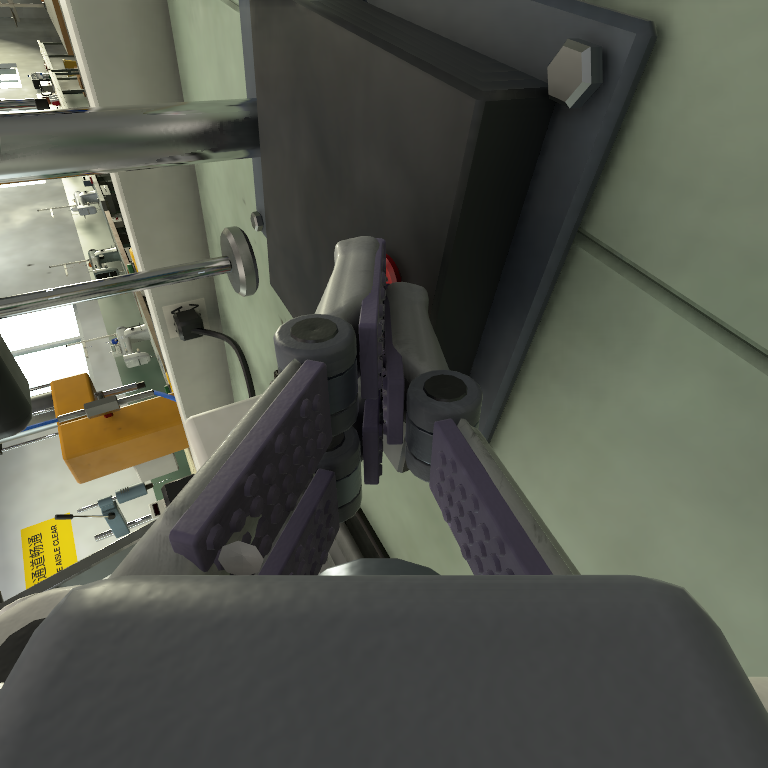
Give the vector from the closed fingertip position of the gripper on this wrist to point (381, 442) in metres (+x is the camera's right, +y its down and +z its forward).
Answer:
(0.000, 0.026, -0.018)

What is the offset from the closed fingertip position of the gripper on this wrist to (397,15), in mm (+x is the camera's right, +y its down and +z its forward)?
(5, -103, 22)

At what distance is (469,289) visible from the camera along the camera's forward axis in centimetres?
14.4

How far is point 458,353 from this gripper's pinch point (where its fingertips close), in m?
0.040

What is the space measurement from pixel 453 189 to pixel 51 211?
7.593m

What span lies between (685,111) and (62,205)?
792.8cm

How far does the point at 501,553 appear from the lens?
71mm

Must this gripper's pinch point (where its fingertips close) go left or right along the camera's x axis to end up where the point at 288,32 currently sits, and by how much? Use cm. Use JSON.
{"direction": "left", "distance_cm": 3.2}

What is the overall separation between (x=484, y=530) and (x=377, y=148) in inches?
4.49

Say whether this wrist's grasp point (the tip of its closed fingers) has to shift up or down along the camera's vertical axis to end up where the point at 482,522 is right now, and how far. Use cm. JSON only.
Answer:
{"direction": "down", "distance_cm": 3.4}

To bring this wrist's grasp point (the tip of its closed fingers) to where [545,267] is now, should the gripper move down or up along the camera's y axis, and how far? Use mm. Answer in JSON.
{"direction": "up", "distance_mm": 19}

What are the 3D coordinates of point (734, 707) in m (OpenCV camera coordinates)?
(0.013, 0.012, 0.019)

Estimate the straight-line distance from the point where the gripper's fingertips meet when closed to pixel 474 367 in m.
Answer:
0.053

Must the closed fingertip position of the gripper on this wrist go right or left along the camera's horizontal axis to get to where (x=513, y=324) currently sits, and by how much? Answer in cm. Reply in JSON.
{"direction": "right", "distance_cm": 4.0}

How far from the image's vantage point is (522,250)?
0.453ft

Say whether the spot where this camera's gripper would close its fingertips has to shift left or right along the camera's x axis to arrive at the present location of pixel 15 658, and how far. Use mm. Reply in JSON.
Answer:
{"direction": "left", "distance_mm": 32}

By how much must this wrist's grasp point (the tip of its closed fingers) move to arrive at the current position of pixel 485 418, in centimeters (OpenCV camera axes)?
(3.7, 2.5, 4.6)

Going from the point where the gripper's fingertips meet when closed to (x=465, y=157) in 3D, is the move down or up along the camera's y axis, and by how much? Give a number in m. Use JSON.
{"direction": "up", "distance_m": 0.039}

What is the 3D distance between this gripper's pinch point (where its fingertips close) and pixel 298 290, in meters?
0.122

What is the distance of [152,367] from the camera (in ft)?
15.014
